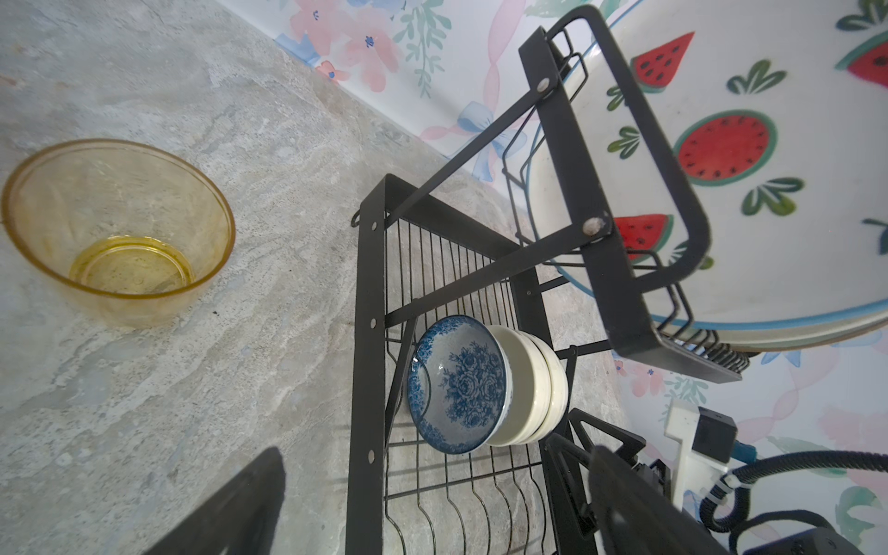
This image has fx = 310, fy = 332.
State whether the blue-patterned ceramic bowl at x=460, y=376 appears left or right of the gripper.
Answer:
Right
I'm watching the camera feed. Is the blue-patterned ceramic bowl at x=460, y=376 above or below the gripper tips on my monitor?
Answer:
Above
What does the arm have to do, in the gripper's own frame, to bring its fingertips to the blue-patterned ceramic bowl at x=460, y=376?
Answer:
Right 1.1 in, down 5.6 in, forward 7.7 in
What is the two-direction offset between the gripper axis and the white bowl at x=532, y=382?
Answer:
Right 3.7 in, down 4.8 in
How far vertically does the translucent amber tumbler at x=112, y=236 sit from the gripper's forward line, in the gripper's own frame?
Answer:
Up 0.8 in
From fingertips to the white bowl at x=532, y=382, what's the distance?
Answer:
8.8 in
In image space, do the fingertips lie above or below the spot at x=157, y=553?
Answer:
Above
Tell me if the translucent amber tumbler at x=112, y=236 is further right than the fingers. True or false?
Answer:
False
